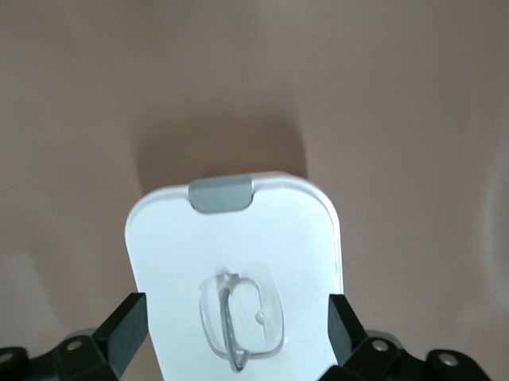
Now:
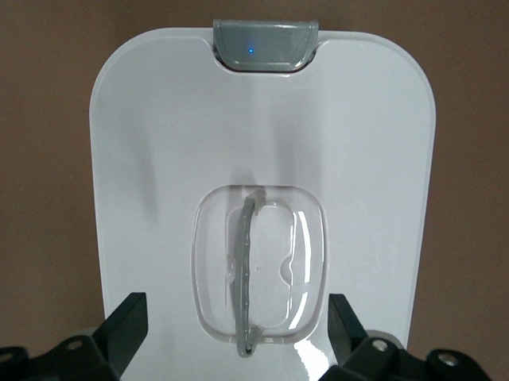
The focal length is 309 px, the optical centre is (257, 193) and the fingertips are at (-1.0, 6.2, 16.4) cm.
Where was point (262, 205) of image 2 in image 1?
[236, 283]
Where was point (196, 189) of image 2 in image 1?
[195, 279]
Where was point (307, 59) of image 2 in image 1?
[248, 202]
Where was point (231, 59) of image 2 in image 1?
[201, 208]
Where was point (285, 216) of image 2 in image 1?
[252, 288]
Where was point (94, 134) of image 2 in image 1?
[131, 255]
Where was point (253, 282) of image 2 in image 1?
[240, 326]
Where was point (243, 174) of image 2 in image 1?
[222, 268]
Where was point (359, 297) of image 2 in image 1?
[308, 329]
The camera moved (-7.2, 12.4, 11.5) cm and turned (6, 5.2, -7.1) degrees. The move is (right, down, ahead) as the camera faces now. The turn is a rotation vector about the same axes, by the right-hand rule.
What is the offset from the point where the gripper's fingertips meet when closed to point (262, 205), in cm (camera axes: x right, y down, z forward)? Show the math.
Match in image 1: (236, 283)
Lens distortion: small
Corrected for the turn = (236, 283) rotated by (-6, -5.2, 7.1) degrees = (193, 315)
Shift in y = 315 - 205 = 110 px
Pixels from centre = 315 - 193 = 122 px
Depth = (focal length × move down - pixels from centre × move ahead) / shift = (309 × 12.4 - 122 × 11.5) / 110 = (3831.6 - 1403) / 110 = 2428.6 / 110 = 22.1 cm
Right of the camera = (x - centre x) × depth / focal length = (262 - 257) × 22.1 / 309 = 0.4 cm
Down from the camera = (y - centre y) × depth / focal length = (205 - 193) × 22.1 / 309 = 0.9 cm
Offset = (right, down, depth) - fingertips = (0.4, 0.9, 22.1) - (-1.0, 6.2, 16.4) = (1.4, -5.3, 5.7) cm
Between the fingers? no
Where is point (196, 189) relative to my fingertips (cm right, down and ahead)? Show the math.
Match in image 1: (195, 279)
Lens distortion: small
Corrected for the turn = (195, 279) rotated by (-6, -5.2, 7.1) degrees = (150, 307)
Shift in y = 307 - 189 = 118 px
Pixels from centre = 307 - 193 = 114 px
Depth = (focal length × move down - pixels from centre × move ahead) / shift = (309 × 12.4 - 114 × 11.5) / 118 = (3831.6 - 1311) / 118 = 2520.6 / 118 = 21.4 cm
Right of the camera = (x - centre x) × depth / focal length = (196 - 257) × 21.4 / 309 = -4.2 cm
Down from the camera = (y - centre y) × depth / focal length = (189 - 193) × 21.4 / 309 = -0.3 cm
Offset = (right, down, depth) - fingertips = (-4.2, -0.3, 21.4) - (-1.0, 6.2, 16.4) = (-3.2, -6.5, 5.0) cm
Between the fingers? no
